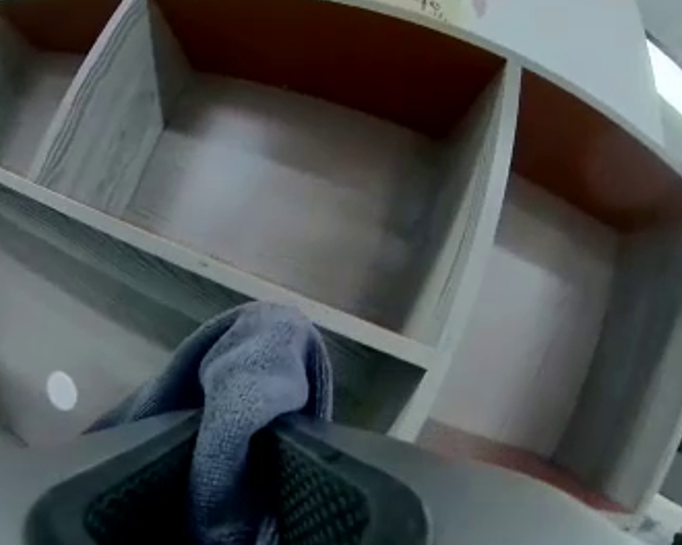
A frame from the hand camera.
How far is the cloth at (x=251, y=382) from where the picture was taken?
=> I'd estimate 9.3cm.
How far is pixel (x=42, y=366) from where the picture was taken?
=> I'd estimate 26.2cm.
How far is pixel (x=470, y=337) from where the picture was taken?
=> I'd estimate 31.6cm.
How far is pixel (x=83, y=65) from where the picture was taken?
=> I'd estimate 16.4cm.
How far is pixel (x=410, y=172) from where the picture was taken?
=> I'd estimate 32.5cm.
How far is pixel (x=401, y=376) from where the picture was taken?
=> I'd estimate 20.7cm.
